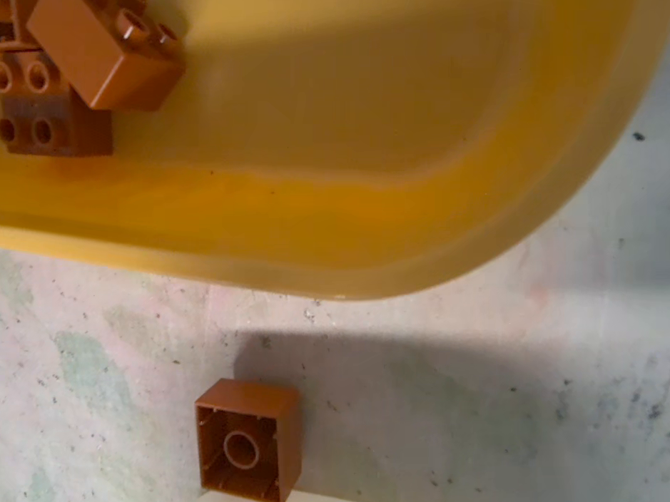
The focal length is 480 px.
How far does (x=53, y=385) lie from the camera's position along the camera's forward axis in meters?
0.206

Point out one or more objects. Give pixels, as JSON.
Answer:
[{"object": "yellow rounded plastic tub", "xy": [248, 243]}]

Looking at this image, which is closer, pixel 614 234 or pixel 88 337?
pixel 614 234

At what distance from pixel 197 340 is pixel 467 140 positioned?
0.116 meters

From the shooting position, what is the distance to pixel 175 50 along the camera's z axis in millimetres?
155

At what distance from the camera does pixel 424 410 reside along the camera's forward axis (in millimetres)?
162

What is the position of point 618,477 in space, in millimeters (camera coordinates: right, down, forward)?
(82, 63, 150)

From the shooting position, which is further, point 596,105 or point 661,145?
point 661,145

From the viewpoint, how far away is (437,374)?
0.159 meters

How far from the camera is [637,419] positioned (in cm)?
14.6

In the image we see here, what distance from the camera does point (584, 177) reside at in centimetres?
8.1

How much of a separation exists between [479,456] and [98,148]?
16.2 centimetres

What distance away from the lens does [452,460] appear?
16.2 cm

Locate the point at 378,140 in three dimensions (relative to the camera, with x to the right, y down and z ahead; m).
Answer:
(0.012, -0.031, 0.148)

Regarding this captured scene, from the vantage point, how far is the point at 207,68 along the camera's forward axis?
15.7 cm

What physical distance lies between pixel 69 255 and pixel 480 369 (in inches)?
4.81

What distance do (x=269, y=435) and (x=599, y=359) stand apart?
0.338ft

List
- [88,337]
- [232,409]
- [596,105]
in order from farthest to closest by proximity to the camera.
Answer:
[88,337] → [232,409] → [596,105]
